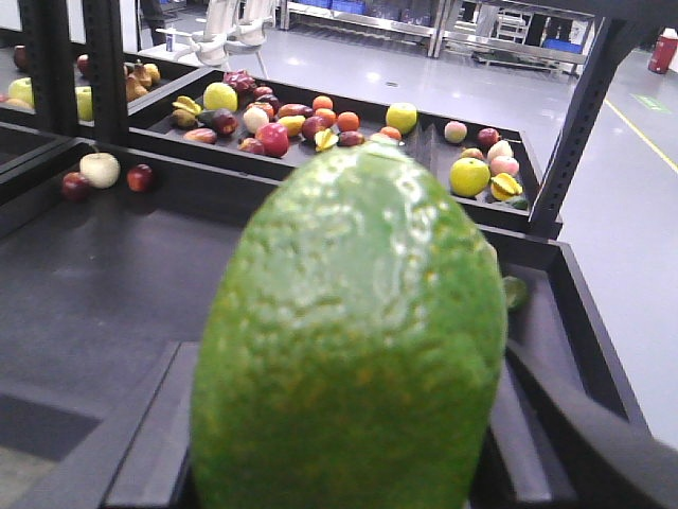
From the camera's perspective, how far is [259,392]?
0.272ft

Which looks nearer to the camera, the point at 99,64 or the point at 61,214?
the point at 61,214

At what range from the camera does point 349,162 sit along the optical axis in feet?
0.348

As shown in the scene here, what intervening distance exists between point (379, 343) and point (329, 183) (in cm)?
3.4

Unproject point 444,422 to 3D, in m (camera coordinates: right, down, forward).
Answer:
(0.017, 0.030, 0.084)

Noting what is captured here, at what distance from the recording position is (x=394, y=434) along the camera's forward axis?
0.268 ft

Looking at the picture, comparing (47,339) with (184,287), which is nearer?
(47,339)

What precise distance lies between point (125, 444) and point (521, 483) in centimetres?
6.2

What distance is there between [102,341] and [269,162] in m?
0.650

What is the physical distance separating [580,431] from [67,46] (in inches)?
55.07

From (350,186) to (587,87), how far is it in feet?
3.576

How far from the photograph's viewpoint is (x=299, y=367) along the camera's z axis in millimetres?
81

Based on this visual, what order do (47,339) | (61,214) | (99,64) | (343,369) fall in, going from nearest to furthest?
(343,369)
(47,339)
(61,214)
(99,64)

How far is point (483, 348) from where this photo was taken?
90 millimetres

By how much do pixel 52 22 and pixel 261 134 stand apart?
1.780 ft

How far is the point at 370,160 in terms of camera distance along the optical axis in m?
0.106

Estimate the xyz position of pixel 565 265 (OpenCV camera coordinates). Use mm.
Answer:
(480, 60, 1106)

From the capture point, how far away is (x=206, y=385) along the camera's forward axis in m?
0.089

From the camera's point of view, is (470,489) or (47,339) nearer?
(470,489)

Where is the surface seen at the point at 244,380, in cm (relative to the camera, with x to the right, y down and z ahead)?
(-1.5, 2.3, 8.4)

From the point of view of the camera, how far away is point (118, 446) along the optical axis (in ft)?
0.272

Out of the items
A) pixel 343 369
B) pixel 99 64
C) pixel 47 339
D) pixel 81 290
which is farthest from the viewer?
pixel 99 64

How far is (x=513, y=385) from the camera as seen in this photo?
10.1cm
